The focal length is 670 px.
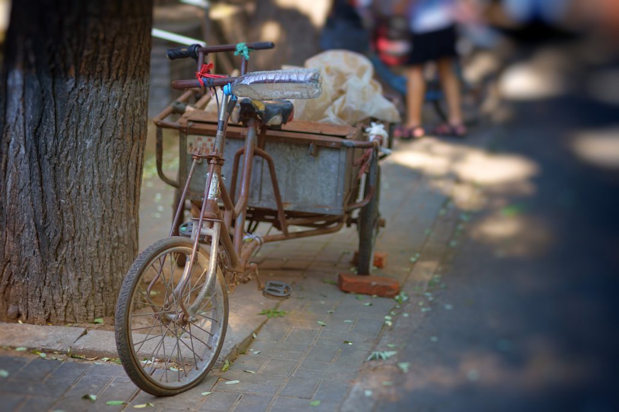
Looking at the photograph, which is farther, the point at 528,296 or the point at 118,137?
the point at 118,137

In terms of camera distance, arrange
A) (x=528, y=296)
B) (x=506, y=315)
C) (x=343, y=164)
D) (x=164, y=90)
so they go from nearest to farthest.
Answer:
1. (x=528, y=296)
2. (x=506, y=315)
3. (x=343, y=164)
4. (x=164, y=90)

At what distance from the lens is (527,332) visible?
3.55 feet

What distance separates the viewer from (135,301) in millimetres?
3584

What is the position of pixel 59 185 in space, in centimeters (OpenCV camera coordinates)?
(-125, -10, 336)

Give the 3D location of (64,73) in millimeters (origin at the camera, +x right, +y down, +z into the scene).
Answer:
(-1185, -640, 3238)

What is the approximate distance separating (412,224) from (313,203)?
6.79 feet

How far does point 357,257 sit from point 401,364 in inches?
58.6

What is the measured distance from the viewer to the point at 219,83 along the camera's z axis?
3.19 meters

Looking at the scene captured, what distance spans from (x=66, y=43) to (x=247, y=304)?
6.23 ft

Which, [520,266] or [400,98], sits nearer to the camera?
[520,266]

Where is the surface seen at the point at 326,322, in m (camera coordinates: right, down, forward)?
(0.10, 0.71, 4.06)

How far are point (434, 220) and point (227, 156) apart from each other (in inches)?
101

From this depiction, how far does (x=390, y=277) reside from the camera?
488 centimetres

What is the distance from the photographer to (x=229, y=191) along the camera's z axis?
13.6 ft

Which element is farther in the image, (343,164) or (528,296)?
(343,164)

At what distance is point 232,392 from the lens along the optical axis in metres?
3.16

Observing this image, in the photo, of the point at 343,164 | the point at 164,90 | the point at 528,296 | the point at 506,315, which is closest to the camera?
the point at 528,296

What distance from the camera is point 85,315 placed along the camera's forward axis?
356 centimetres

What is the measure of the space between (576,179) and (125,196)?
116 inches

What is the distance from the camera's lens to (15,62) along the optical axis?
10.5ft

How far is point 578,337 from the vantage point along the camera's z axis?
2.94 ft

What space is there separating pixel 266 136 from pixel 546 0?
330 cm
